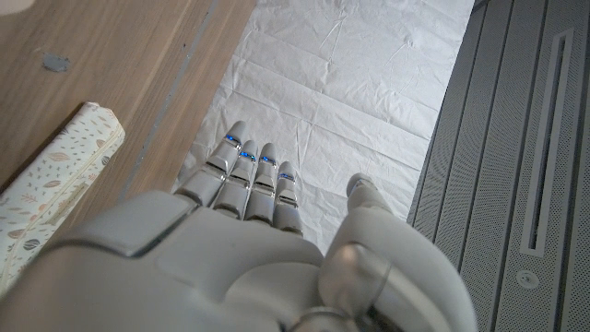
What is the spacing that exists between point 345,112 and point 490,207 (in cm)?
110.0

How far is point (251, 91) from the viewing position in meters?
0.701

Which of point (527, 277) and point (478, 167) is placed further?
point (478, 167)

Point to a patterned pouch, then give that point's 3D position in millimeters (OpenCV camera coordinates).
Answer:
(50, 185), at (-245, 14, 208)

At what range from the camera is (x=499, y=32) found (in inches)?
60.73

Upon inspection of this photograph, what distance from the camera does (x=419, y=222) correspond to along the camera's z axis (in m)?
1.547

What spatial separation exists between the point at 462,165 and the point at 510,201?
37.1 centimetres

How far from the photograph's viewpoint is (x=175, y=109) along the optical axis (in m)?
0.445

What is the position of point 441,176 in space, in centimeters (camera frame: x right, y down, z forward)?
(112.5, 3.9, 153.2)

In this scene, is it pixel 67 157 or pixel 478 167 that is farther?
pixel 478 167

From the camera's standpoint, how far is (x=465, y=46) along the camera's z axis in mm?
1794

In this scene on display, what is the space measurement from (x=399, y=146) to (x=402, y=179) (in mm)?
122

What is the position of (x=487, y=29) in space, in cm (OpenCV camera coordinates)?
(158.5, -105.2, 165.1)

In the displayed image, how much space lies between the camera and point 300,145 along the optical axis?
72.2 centimetres

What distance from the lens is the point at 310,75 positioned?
2.447ft

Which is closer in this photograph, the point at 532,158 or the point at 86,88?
the point at 86,88

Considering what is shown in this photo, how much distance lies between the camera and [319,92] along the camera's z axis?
750mm

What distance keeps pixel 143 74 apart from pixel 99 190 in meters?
0.174
